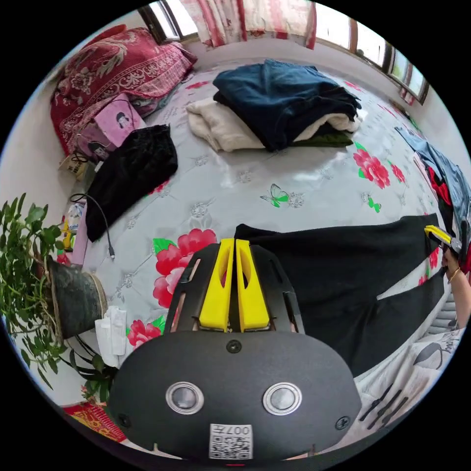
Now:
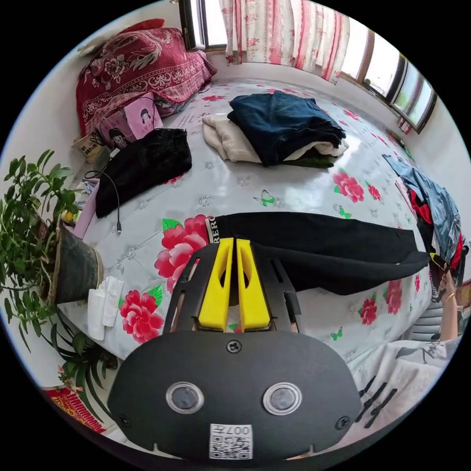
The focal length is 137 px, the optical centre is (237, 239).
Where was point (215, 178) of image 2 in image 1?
[209, 177]
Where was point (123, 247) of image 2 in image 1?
[119, 273]
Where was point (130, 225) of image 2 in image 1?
[122, 249]
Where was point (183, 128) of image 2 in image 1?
[166, 123]
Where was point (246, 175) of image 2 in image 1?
[247, 167]
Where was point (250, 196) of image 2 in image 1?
[257, 195]
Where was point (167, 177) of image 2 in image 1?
[152, 185]
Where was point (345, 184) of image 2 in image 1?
[369, 166]
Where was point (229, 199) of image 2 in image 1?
[229, 204]
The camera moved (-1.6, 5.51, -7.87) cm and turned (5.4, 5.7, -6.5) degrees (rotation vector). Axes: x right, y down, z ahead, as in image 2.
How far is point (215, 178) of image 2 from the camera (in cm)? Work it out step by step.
Match in image 1: (209, 177)
Lens distortion: too large to triangulate
Depth ≈ 37.5 cm
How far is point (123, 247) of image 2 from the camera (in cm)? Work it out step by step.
Match in image 1: (119, 273)
Lens distortion: too large to triangulate
Depth ≈ 31.0 cm
